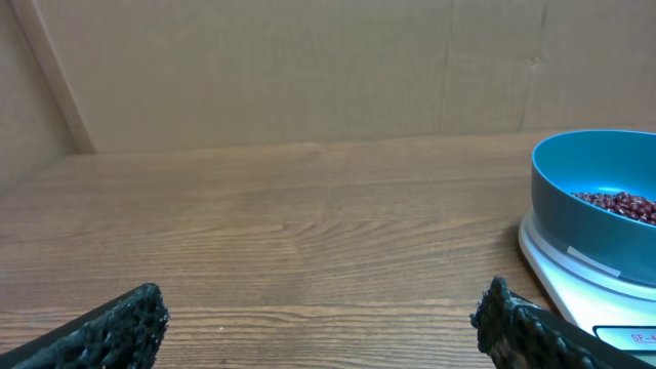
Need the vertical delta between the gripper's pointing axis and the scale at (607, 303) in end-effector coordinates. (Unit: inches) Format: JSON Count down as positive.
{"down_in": 4.7}
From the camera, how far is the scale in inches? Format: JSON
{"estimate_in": 9.8}
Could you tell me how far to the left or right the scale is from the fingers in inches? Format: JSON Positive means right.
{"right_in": 8.3}
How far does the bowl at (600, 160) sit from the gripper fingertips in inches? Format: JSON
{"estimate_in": 14.5}
